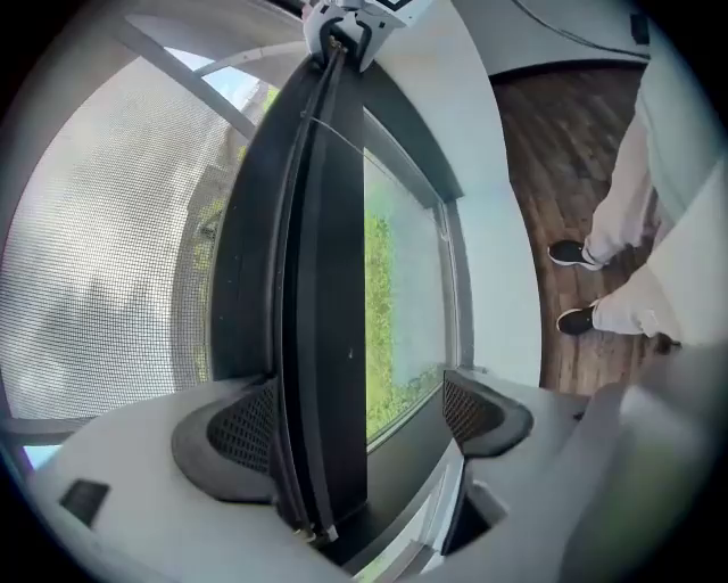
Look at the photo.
The depth of the spot at column 498, row 285 is 65 centimeters.
The spot at column 396, row 405 sits 37 centimeters from the camera.
The spot at column 499, row 243 is more remote from the camera than the spot at column 397, row 424 by 32 centimeters.
Of the spot at column 481, row 349 and the spot at column 458, row 253, the camera is closer to the spot at column 481, row 349.
The spot at column 466, row 310 sits 74 centimeters from the camera.
